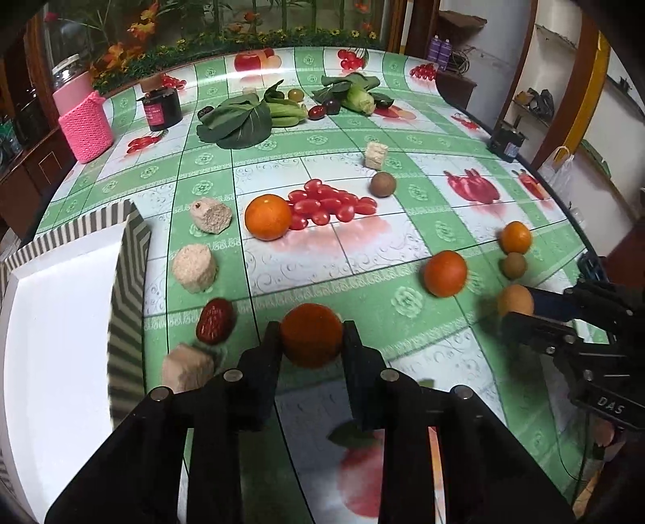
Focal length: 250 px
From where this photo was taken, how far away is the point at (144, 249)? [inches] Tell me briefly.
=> Roughly 6.1in from the viewpoint.
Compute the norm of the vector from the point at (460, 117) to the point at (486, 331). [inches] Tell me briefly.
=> Around 19.0in, point to point.
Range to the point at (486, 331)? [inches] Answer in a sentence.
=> The depth is 5.5in.
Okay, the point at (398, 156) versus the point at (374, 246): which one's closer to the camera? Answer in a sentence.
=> The point at (374, 246) is closest.
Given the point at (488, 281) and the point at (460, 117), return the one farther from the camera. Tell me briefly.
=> the point at (460, 117)
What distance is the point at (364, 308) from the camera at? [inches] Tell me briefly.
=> Somewhere near 5.9in.
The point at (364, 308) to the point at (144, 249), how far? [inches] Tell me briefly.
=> Close to 6.3in.
